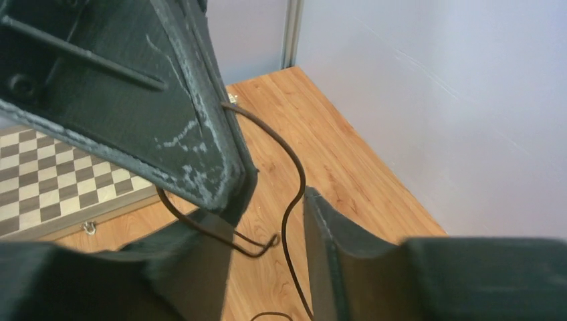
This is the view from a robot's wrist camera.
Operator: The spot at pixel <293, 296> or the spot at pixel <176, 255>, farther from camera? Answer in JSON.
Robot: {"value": "spot at pixel <293, 296>"}
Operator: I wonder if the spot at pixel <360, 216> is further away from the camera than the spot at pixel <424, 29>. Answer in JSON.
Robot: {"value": true}
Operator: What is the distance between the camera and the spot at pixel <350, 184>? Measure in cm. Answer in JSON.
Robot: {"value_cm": 62.2}
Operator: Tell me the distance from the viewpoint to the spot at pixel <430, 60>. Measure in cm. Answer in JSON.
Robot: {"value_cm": 47.2}
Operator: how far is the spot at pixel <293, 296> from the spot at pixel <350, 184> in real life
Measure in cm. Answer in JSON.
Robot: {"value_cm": 26.1}
